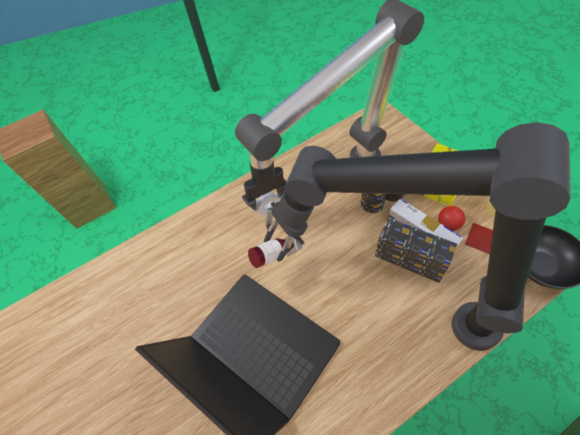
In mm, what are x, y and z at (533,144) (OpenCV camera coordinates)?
(280, -84, 442)

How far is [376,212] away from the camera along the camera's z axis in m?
1.085

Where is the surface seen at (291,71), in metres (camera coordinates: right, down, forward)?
(0.012, -0.929, 2.445)

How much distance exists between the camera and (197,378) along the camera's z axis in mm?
771

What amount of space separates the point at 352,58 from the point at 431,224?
0.471 meters

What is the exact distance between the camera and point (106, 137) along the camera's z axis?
2269mm

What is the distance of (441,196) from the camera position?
41.88 inches

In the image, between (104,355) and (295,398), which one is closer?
(295,398)

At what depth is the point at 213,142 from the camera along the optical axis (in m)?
2.169

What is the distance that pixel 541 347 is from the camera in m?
1.441

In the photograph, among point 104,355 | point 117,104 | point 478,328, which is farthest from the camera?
point 117,104

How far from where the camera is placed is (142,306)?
1.000 meters

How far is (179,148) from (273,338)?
5.059 ft

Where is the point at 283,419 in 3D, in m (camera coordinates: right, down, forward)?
(-0.014, 0.421, 0.801)

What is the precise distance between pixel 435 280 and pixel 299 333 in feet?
1.192

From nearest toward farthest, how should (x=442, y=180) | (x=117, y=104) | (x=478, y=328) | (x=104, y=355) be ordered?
(x=442, y=180) → (x=478, y=328) → (x=104, y=355) → (x=117, y=104)

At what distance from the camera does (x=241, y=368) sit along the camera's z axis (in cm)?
88.3

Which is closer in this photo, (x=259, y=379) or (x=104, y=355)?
(x=259, y=379)

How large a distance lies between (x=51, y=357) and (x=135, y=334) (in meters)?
0.212

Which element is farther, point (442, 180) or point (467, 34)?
point (467, 34)

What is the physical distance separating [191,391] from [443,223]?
72.4cm

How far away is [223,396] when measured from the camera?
0.763 meters

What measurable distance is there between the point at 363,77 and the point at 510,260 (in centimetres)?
200.0
